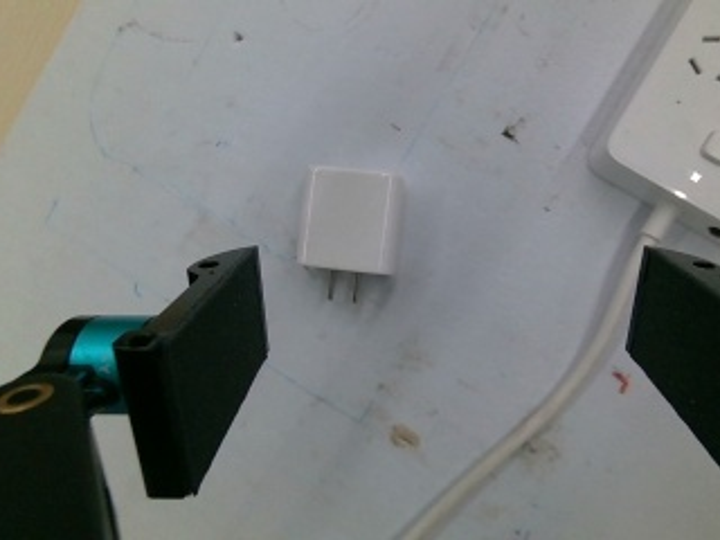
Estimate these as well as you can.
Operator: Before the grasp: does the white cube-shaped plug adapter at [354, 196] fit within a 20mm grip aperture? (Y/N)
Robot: N.
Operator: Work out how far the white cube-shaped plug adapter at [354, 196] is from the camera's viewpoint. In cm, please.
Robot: 23.5cm.
